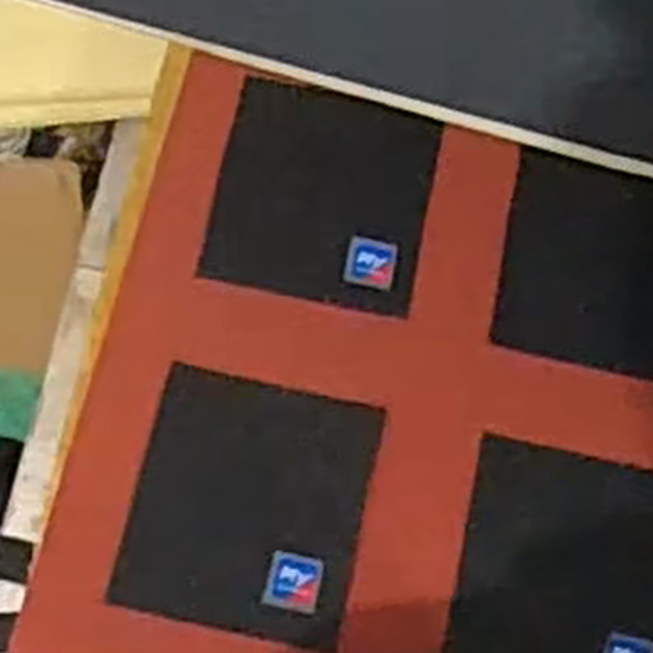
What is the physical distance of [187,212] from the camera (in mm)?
544

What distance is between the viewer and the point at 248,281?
0.54m

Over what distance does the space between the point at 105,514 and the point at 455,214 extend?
18.8 centimetres

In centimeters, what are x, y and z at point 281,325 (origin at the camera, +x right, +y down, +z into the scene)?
(-1.8, 0.0, 53.1)

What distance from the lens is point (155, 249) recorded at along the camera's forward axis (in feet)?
1.77

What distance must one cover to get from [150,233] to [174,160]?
0.03 m

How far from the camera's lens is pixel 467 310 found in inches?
21.08

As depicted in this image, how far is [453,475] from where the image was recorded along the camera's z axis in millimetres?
512

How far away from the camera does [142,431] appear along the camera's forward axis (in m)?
0.51

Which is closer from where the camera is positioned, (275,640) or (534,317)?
(275,640)

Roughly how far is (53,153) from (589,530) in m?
0.36

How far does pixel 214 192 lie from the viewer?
1.793ft

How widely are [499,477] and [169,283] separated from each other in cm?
15.7

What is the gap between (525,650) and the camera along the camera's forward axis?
488mm

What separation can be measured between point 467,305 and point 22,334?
0.34 m

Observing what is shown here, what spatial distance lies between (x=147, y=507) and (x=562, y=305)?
18.8cm

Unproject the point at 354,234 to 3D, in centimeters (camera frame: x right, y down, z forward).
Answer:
(1.2, -3.9, 54.3)

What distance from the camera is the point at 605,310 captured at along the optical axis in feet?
1.74

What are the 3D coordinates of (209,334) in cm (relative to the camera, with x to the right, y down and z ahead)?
(-4.8, 0.3, 52.8)
